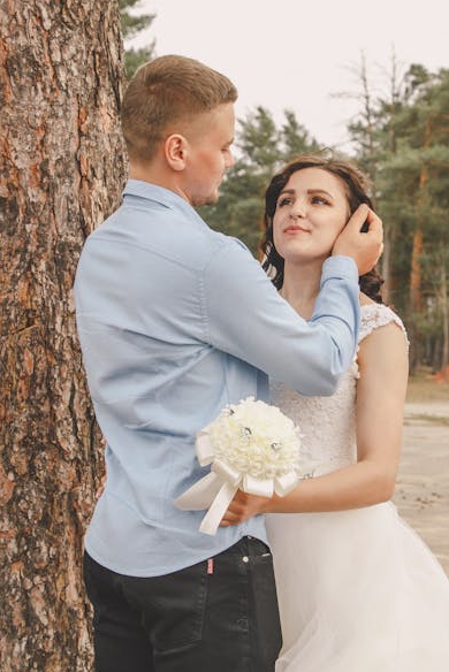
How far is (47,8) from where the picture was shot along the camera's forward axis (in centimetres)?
293

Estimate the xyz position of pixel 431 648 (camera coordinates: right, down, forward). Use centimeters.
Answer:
(53, 80, 235)

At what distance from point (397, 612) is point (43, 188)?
65.5 inches

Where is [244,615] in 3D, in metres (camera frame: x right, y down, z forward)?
(0.04, 0.58, 1.93)

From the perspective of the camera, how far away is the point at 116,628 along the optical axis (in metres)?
2.10

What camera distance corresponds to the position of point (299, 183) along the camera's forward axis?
2680mm

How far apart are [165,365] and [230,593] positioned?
498mm

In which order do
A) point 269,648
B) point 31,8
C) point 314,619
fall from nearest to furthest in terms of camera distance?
point 269,648 → point 314,619 → point 31,8

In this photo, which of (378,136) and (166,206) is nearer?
(166,206)

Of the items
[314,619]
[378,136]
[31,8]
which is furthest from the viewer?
[378,136]

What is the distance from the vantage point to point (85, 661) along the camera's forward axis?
302 cm

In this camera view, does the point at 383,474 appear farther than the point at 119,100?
No

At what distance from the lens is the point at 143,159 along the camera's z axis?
2.04m

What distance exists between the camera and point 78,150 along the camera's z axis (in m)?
3.00

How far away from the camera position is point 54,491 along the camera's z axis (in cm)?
294

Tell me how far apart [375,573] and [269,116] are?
140ft

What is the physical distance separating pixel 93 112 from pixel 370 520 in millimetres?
1605

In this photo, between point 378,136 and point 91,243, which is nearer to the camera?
point 91,243

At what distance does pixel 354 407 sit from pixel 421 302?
122 ft

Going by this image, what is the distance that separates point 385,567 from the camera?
243 cm

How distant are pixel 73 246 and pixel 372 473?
4.23ft

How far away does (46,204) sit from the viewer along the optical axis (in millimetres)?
2926

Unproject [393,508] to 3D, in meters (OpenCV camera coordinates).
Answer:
(0.48, 0.49, 2.59)
